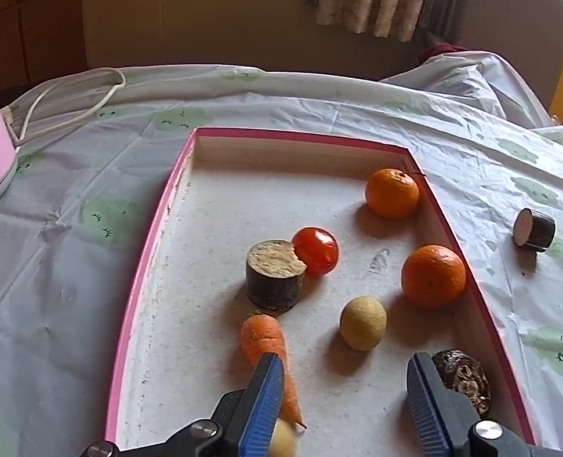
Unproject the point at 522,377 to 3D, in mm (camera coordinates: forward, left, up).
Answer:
(166, -145, -89)

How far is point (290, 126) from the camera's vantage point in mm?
361

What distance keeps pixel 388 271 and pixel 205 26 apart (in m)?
1.337

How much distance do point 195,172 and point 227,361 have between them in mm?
168

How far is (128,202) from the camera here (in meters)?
0.262

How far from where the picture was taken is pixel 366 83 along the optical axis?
1.412ft

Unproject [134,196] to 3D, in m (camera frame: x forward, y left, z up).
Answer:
(0.269, 0.118, 0.028)

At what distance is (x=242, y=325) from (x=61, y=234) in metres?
0.169

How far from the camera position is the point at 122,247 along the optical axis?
0.227 metres

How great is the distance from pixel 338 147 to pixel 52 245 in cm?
24.4

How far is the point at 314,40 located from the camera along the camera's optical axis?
1146mm

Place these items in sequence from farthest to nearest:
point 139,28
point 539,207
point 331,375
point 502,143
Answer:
1. point 139,28
2. point 502,143
3. point 539,207
4. point 331,375

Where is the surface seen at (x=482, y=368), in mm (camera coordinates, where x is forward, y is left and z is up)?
(164, -110, -77)

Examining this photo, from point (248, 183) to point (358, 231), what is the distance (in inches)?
3.74

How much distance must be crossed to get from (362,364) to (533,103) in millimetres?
831

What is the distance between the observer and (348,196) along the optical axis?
11.02 inches

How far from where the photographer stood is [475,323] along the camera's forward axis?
0.585ft

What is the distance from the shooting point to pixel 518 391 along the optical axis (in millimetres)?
133

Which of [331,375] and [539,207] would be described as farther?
[539,207]

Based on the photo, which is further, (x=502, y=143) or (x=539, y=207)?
(x=502, y=143)

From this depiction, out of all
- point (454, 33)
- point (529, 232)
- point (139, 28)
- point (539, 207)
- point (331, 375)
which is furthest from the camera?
point (139, 28)

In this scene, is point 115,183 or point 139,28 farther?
point 139,28

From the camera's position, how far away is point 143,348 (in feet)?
0.556
